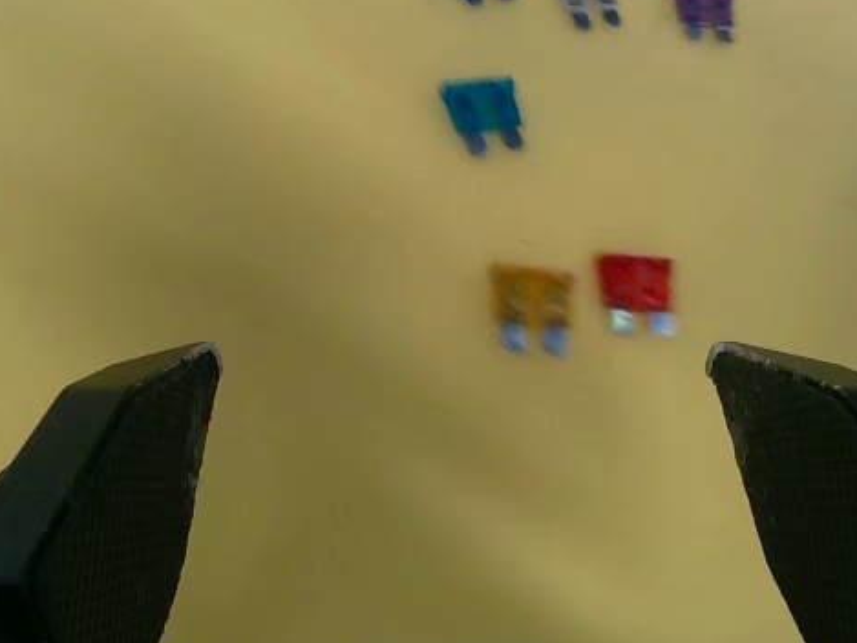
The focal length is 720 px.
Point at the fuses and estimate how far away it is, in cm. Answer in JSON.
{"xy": [503, 106], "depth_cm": 17.5}
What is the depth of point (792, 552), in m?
0.083
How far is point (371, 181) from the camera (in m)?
0.162
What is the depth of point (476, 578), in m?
0.123
